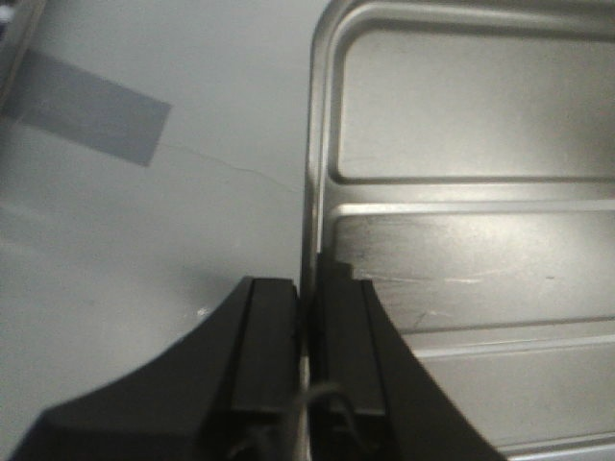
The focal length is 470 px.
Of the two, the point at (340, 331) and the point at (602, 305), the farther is the point at (602, 305).
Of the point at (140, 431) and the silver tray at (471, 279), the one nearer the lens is the point at (140, 431).
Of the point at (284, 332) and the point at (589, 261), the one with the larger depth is the point at (589, 261).
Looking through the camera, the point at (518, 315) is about 15 cm away.
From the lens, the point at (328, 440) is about 8 cm away.
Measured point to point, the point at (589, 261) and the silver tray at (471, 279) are 4 cm apart.
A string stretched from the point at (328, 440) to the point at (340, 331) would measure 2 cm.
